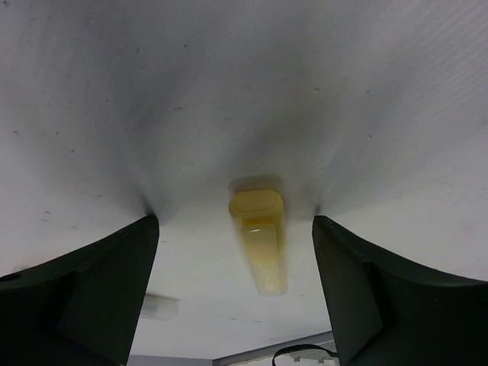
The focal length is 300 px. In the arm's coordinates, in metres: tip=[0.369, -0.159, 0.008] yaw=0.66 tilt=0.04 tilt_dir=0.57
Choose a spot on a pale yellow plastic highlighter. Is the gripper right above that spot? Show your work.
Pale yellow plastic highlighter: pixel (256, 211)
Going straight down, the gripper lands at: (234, 217)
Error right in the picture ≈ 0.010 m
Error up in the picture ≈ 0.023 m
Picture right, in the arm's axes = (cos(yaw), sin(yaw)) = (cos(0.66), sin(0.66)) = (0.790, 0.613)
Picture up, in the arm's axes = (-sin(yaw), cos(yaw)) = (-0.613, 0.790)
Move = error right × picture right + error up × picture up = 0.010 × (0.790, 0.613) + 0.023 × (-0.613, 0.790) = (-0.006, 0.024) m
Target = tip + move = (0.369, -0.159) + (-0.006, 0.024) = (0.363, -0.135) m
Distance to move = √((-0.006)² + 0.024²) = 0.025 m
Lined up (within 0.02 m)? 0.025 ≥ 0.02, so no
